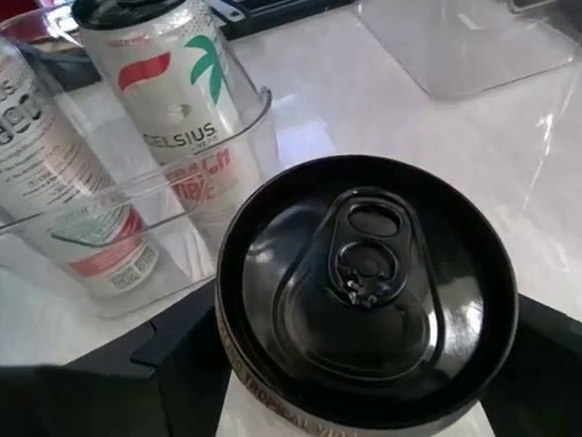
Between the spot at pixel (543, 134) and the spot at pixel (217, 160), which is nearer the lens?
The spot at pixel (217, 160)
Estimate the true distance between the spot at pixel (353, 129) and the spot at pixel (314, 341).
11.5 inches
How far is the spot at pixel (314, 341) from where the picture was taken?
2.9 inches
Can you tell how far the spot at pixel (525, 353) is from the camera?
2.8 inches
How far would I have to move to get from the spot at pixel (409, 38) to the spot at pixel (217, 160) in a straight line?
9.6 inches
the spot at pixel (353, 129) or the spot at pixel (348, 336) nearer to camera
The spot at pixel (348, 336)
